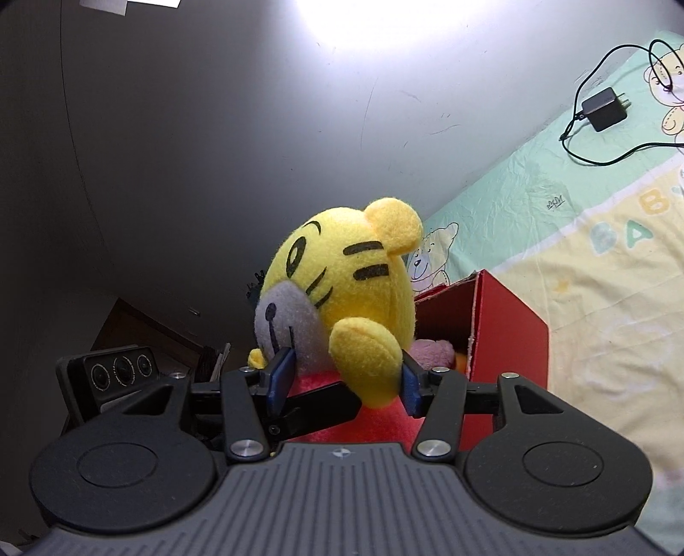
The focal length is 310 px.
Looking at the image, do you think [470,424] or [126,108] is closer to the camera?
[470,424]

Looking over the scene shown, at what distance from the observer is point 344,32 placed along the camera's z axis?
17.20 inches

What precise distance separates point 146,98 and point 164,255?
0.84 m

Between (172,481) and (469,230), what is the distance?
0.58m

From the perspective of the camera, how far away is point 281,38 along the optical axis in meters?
0.47

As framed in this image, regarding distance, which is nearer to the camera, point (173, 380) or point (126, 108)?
point (173, 380)

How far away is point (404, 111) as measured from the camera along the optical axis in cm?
53.8

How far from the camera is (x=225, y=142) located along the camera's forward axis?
0.71 meters

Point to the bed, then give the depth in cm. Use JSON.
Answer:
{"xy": [599, 299], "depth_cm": 24.9}

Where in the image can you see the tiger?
(342, 282)

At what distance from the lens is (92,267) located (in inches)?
63.55

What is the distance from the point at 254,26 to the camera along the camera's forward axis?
0.45m

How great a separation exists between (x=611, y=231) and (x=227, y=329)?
6.274 feet

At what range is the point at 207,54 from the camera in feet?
1.68

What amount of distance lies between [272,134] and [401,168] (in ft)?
0.98

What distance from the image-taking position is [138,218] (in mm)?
1123

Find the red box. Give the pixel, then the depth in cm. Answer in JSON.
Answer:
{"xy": [505, 325], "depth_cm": 25.4}

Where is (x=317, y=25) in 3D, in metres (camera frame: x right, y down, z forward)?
(-0.045, -0.445, 0.433)

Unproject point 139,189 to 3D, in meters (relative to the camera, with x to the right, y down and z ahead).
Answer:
(-0.746, -0.321, 0.966)
